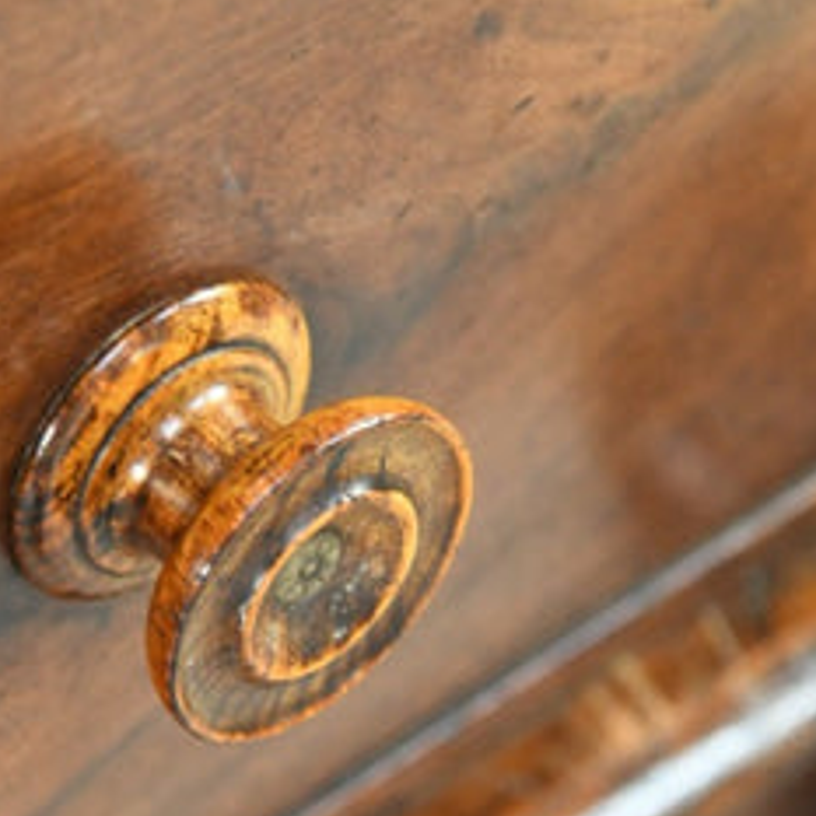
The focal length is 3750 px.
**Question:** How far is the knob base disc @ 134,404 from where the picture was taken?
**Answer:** 16.5 in.

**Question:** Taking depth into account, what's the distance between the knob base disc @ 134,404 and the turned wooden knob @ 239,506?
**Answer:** 1.3 in.

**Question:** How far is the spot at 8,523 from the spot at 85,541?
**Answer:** 0.4 in.

